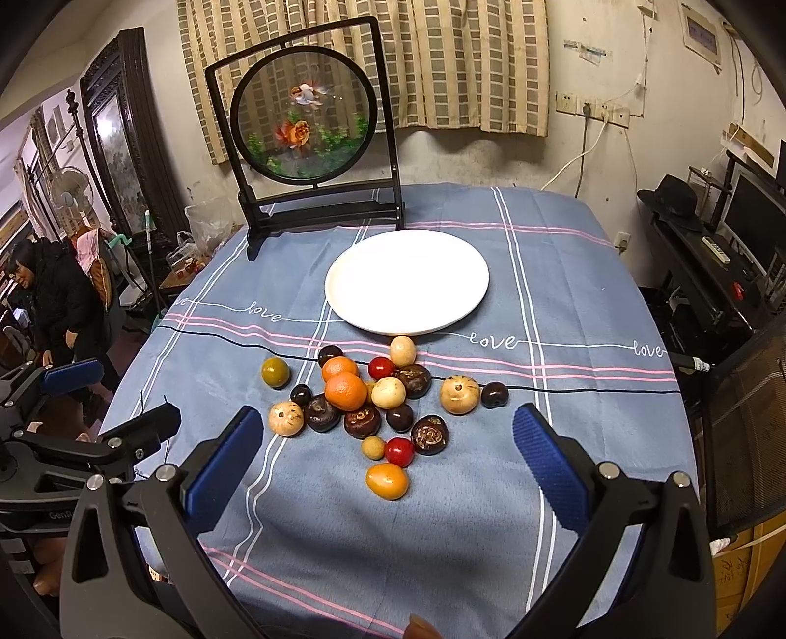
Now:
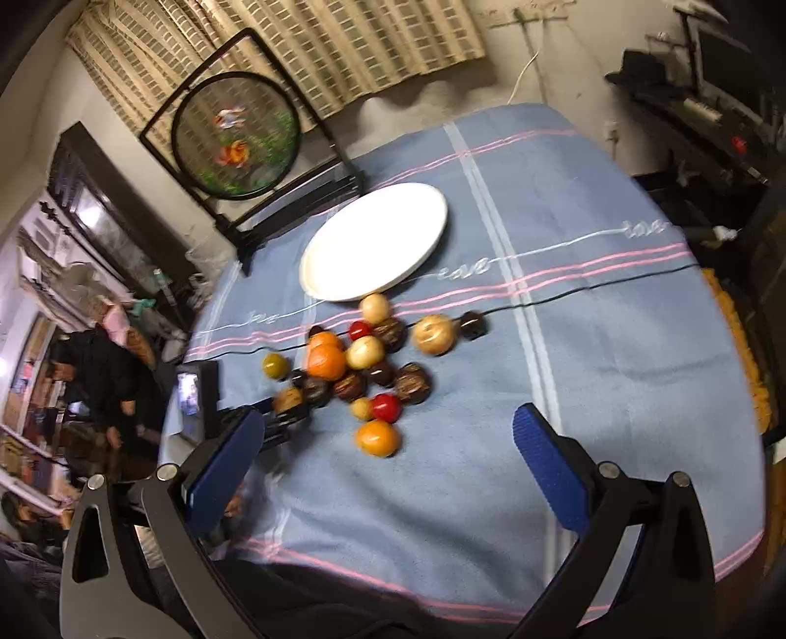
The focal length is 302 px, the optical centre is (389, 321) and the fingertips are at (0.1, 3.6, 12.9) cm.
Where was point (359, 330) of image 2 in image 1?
[382, 366]
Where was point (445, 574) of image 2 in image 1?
[438, 613]
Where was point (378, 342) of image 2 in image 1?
[403, 387]
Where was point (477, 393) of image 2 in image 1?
[488, 457]
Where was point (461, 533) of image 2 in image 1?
[456, 578]
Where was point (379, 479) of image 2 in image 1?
[383, 520]
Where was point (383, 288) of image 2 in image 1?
[415, 334]
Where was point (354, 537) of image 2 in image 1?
[343, 570]
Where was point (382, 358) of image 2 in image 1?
[403, 402]
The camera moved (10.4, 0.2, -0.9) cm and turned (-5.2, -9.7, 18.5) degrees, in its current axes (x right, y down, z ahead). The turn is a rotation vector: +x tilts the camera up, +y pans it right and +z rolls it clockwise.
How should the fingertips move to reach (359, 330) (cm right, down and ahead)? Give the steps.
Same point in image 1: (382, 366)
Lens distortion: small
Corrected for the turn = (382, 366) rotated by (5.2, 9.7, -18.5) degrees = (443, 331)
Parallax in x = 443 − 359 = 84 px
Pixels from centre = 443 − 389 = 54 px
Depth = (focal length × move right − pixels from centre × move ahead) / parallax = (302 × 10.4 − 54 × (-0.9)) / 84 = (3140.8 − (-48.6)) / 84 = 3189.4 / 84 = 38.0 cm
Right of the camera = (x − centre x) × depth / focal length = (359 − 389) × 38.0 / 302 = -3.8 cm
Down from the camera = (y − centre y) × depth / focal length = (330 − 321) × 38.0 / 302 = 1.1 cm
From the fingertips = (right, down, depth) − fingertips = (-3.8, 1.1, 38.0) − (0.1, 3.6, 12.9) = (-3.9, -2.5, 25.1) cm
Is that point where the fingertips would close? no
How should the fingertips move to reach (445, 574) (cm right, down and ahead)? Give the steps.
Same point in image 1: (438, 613)
Lens distortion: too large to triangulate
Depth ≈ 18.7 cm
Right of the camera ≈ 4.8 cm
Down from the camera ≈ 21.6 cm
From the fingertips = (right, down, depth) − fingertips = (4.8, 21.6, 18.7) − (0.1, 3.6, 12.9) = (4.7, 18.0, 5.8) cm
Is that point where the fingertips would close? no
